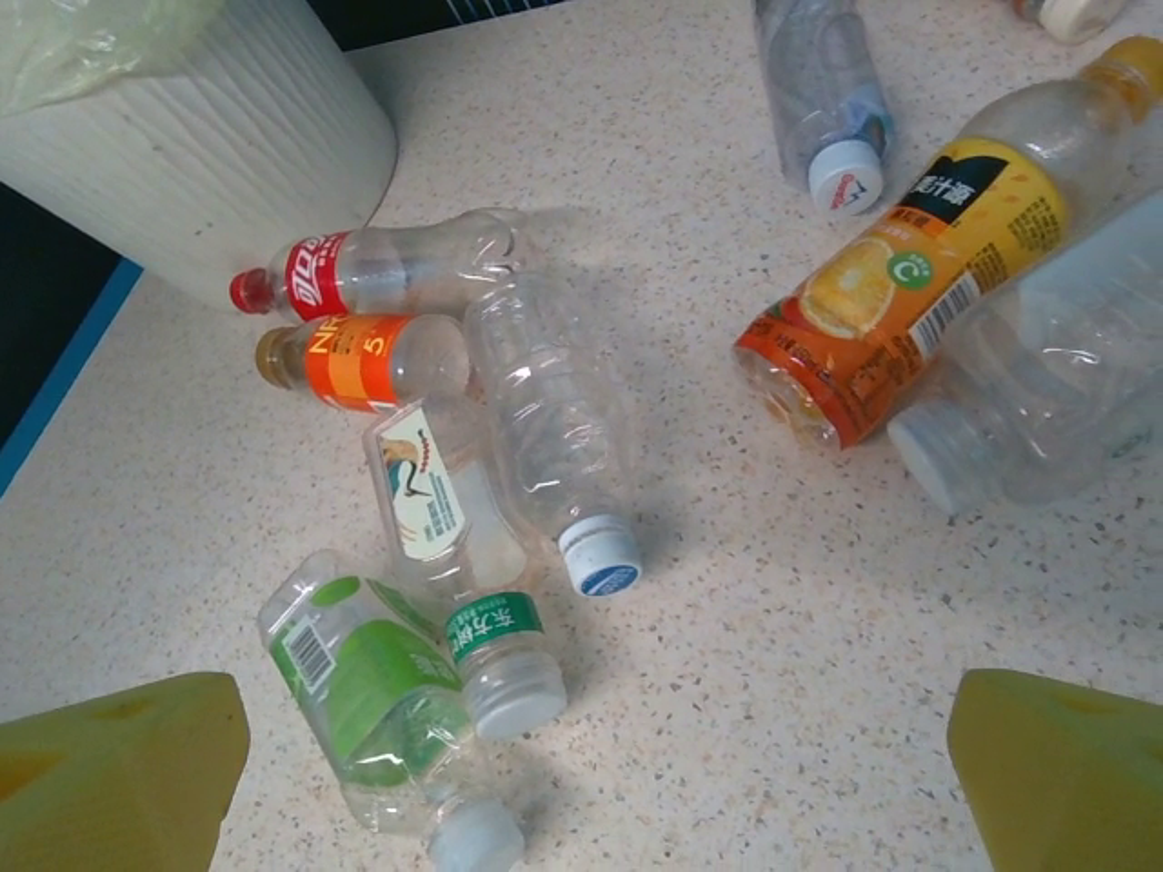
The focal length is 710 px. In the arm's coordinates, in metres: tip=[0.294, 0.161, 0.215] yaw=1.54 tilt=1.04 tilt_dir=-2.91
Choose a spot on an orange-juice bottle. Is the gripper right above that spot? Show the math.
Orange-juice bottle: at (900, 293)
Going straight down, the gripper lands at: (822, 799)
Offset right in the picture ≈ 0.065 m
Offset up in the picture ≈ 0.165 m
Picture right, in the arm's axes = (cos(yaw), sin(yaw)) = (cos(1.54), sin(1.54)) = (0.031, 1.000)
Picture up, in the arm's axes = (-sin(yaw), cos(yaw)) = (-1.000, 0.031)
Move = offset right × picture right + offset up × picture up = 0.065 × (0.031, 1.000) + 0.165 × (-1.000, 0.031) = (-0.163, 0.070) m
Goal = tip + move = (0.294, 0.161) + (-0.163, 0.070) = (0.131, 0.231) m
Length of the move = √((-0.163)² + 0.070²) = 0.177 m
Lined up (within 0.02 m)? 0.177 ≥ 0.02, so no
